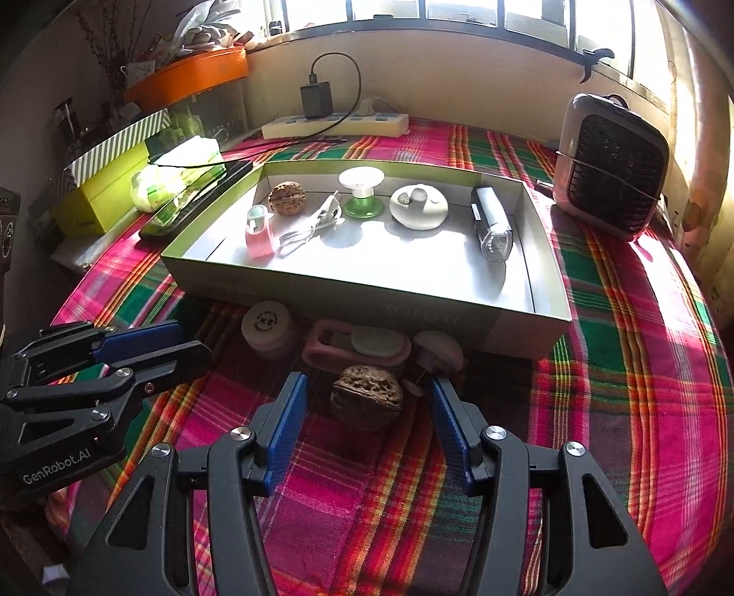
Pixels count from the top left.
### how far is the white lid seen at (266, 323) from the camera along each axis (x right, y down, z forward)? give three numbers in cm.
(-4.9, 0.8, 13.5)

### In the camera's frame, with x right, y down, z forward, what is the (x, y, z) position of the walnut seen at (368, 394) in cm?
(0.1, 3.3, 10.5)

